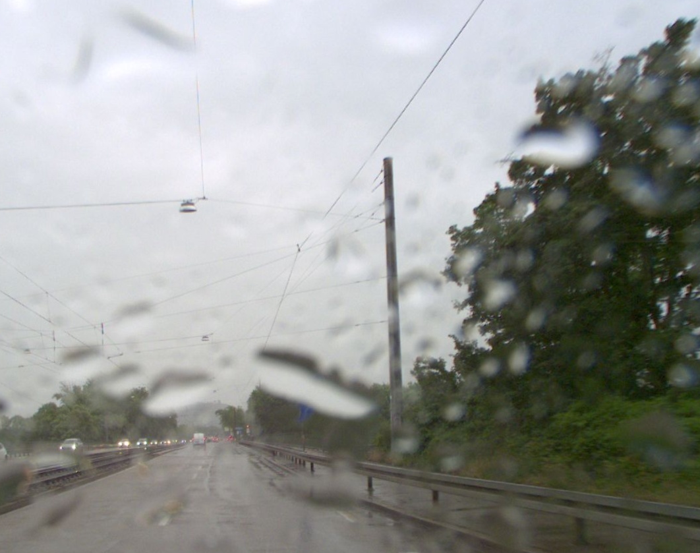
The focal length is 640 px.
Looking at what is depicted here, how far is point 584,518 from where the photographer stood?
8083mm

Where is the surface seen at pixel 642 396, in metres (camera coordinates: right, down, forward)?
(6.54, 2.89, 16.24)

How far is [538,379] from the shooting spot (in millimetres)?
17767

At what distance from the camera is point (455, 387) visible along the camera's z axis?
28.0 m

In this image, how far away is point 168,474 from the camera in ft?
76.6

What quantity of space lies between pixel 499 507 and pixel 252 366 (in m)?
17.4

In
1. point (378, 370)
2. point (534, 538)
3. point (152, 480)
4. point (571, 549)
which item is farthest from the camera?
point (378, 370)

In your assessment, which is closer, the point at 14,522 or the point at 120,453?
the point at 14,522

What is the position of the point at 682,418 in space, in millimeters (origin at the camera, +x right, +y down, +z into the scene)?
(5873, 2685, 12876)

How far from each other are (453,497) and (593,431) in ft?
10.9

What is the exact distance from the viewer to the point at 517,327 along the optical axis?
58.1 ft

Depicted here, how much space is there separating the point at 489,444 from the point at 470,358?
663cm

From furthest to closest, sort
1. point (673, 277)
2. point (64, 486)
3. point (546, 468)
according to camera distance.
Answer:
1. point (673, 277)
2. point (64, 486)
3. point (546, 468)

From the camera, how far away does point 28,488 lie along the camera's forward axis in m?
15.6

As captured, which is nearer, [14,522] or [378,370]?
[14,522]

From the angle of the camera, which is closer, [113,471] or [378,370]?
[113,471]

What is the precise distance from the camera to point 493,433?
791 inches

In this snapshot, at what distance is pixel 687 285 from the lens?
17234 millimetres

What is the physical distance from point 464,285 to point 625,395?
1188 cm

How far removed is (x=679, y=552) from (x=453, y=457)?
12.5 m

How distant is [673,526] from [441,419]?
16.8 m

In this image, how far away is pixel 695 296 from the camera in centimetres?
1853

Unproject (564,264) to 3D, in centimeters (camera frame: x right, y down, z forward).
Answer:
(449, -7, 1581)
